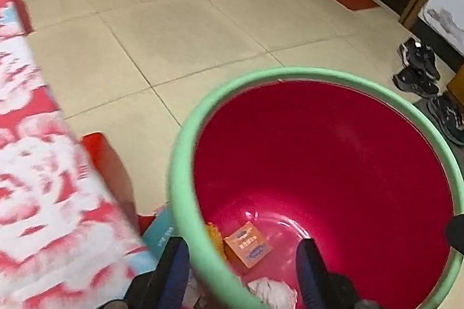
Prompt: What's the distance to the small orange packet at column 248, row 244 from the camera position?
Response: Estimated at 0.404 meters.

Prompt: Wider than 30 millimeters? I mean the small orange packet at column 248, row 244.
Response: yes

